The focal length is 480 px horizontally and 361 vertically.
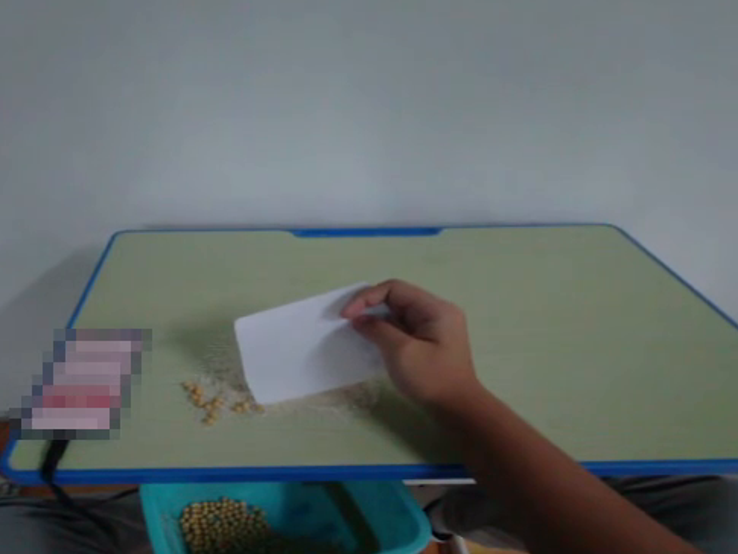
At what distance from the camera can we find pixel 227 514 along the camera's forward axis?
353 millimetres

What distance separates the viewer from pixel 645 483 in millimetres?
476

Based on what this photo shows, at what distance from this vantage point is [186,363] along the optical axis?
38.2 cm

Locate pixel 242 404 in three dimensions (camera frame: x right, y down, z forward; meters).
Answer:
(-0.095, 0.127, 0.343)

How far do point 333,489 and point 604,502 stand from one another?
22.9 centimetres

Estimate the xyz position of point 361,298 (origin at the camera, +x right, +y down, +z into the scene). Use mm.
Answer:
(-5, 20, 350)

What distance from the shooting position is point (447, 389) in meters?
0.31

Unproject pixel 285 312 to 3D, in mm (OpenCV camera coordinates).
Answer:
(-62, 34, 360)

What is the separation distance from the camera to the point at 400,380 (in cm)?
31.2

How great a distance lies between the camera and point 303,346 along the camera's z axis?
0.36 metres

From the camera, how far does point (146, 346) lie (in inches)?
15.86

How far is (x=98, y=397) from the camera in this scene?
315mm

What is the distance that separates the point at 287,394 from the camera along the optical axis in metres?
0.35

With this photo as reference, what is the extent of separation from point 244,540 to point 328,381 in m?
0.20
